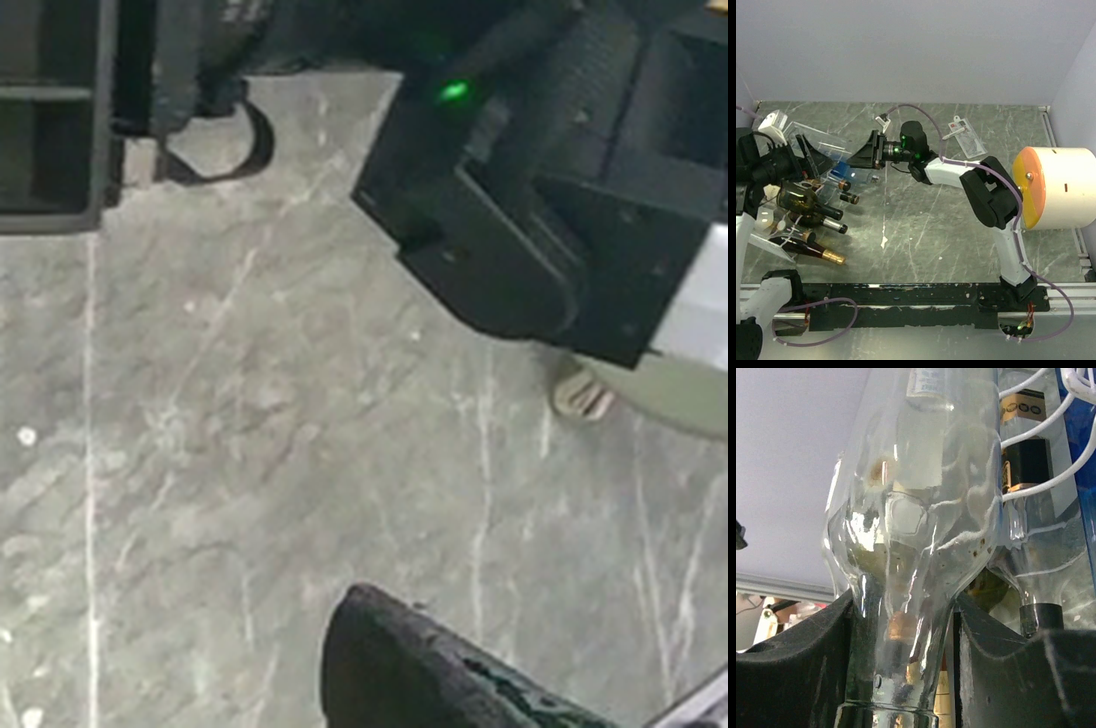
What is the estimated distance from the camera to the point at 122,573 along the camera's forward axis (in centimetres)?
52.4

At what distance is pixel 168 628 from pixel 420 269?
0.224m

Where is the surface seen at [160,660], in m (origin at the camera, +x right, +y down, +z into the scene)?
(-0.072, 0.105, 0.530)

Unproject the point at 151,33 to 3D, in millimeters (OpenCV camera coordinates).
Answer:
(-38, -59, 270)

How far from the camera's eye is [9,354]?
19.80 inches

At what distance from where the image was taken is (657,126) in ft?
1.171

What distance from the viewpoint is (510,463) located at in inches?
28.08

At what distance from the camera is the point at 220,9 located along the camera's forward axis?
0.957 ft

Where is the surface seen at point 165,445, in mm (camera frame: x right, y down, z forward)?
(-73, 30, 551)

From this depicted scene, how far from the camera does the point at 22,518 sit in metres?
0.494

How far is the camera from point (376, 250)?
66.8cm

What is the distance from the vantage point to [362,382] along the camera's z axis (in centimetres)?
64.4

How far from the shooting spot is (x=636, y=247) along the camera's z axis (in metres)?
0.356

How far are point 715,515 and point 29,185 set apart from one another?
2.076 feet
